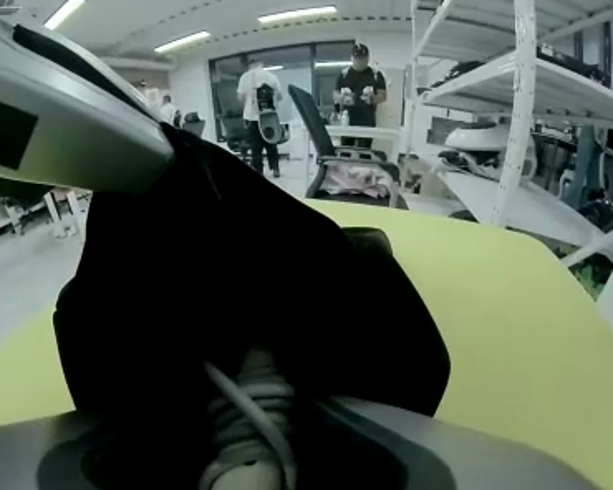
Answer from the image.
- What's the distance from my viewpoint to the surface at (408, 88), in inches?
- Approximately 176.7 in
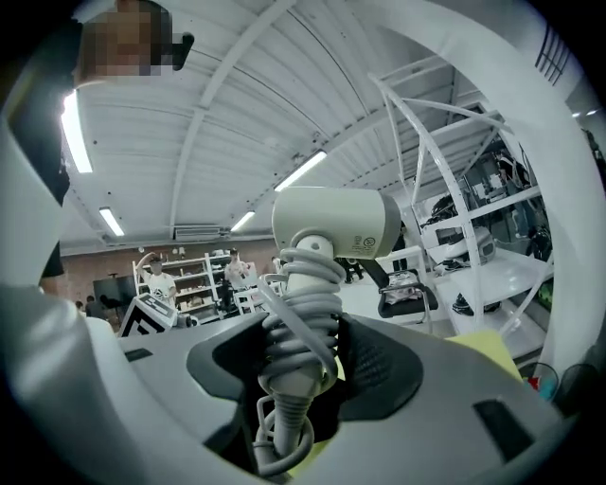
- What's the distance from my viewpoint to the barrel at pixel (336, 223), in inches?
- Approximately 5.0 in
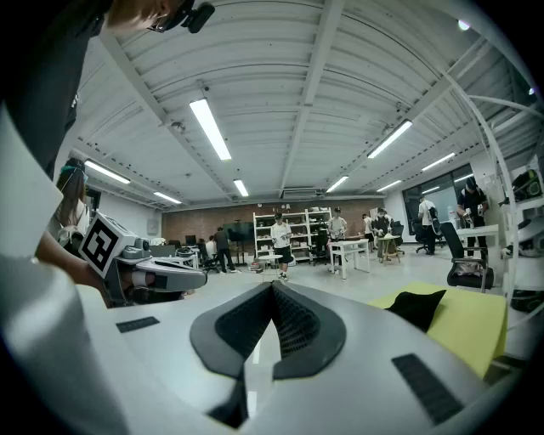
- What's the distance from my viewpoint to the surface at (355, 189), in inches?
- Approximately 198.4 in
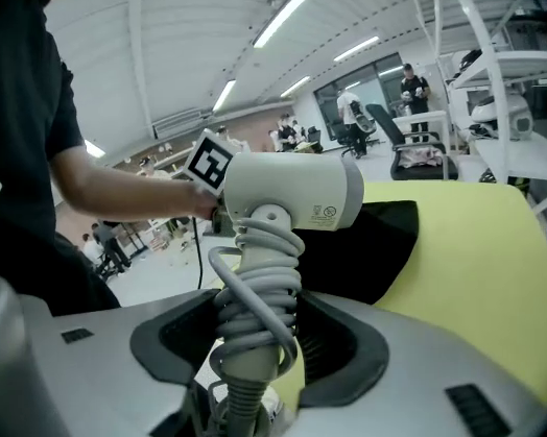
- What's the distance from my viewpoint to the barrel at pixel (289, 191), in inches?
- Approximately 4.6 in
